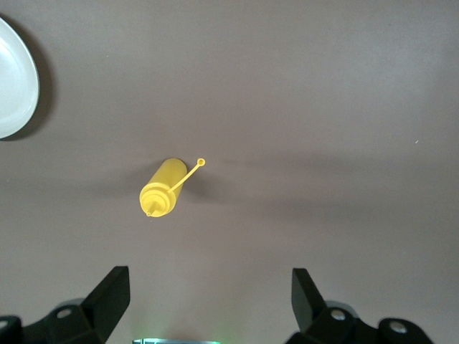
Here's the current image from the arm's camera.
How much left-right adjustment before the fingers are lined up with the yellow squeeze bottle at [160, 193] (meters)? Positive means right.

-0.078

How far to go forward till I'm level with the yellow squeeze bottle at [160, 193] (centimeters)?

19.4

